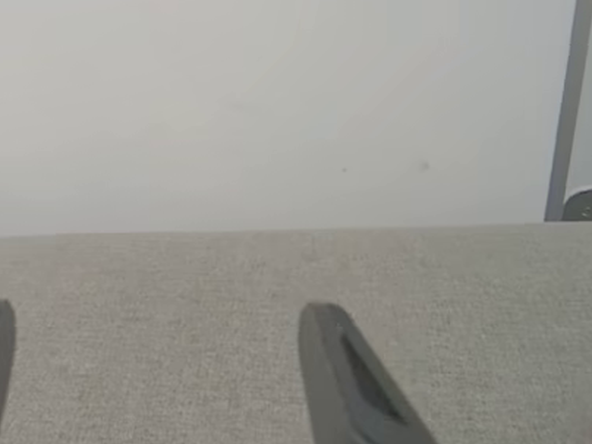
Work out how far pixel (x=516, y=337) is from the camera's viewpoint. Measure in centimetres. around 35.1 cm
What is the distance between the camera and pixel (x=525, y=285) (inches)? around 15.4 in
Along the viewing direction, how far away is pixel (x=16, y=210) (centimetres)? around 62.1 cm
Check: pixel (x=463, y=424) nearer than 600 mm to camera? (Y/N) Y
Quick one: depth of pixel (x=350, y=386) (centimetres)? around 9.2 cm
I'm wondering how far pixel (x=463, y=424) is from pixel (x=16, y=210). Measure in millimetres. around 456 mm
